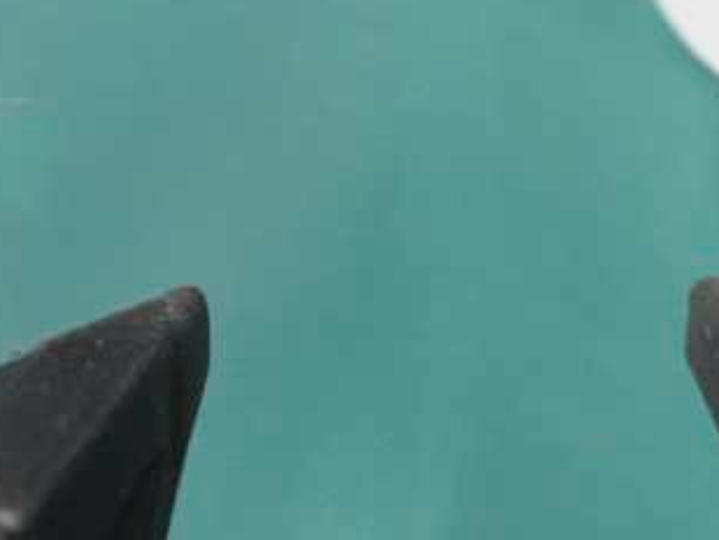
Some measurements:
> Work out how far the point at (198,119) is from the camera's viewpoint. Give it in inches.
approx. 10.3 inches
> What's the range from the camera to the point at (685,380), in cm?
approx. 27.3 centimeters
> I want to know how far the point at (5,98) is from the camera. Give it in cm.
approx. 25.3 centimeters
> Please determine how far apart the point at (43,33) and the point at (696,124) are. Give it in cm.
approx. 12.1 centimeters
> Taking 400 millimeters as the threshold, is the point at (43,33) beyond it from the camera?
no
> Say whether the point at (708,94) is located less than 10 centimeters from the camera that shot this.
no
